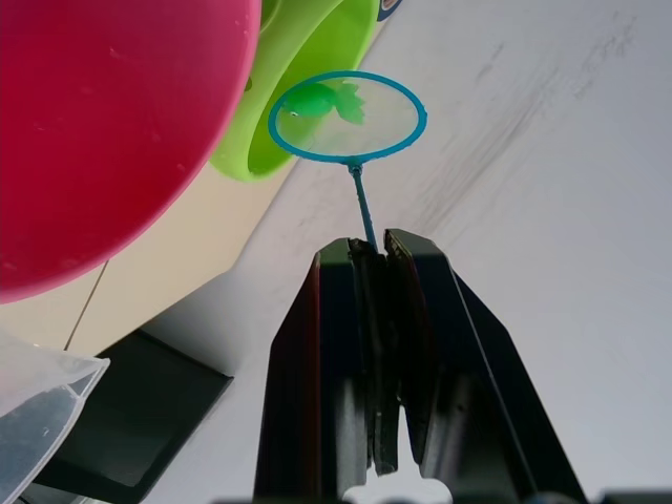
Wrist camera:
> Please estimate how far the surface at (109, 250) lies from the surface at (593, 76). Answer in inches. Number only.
25.3
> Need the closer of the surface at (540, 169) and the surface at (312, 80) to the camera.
surface at (312, 80)
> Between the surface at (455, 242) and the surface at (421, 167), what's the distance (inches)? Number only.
5.0
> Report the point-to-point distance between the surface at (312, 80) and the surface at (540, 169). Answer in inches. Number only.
19.8
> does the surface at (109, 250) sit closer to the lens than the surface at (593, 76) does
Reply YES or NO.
YES
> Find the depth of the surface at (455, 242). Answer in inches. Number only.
25.5
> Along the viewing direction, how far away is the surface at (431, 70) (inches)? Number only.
23.5
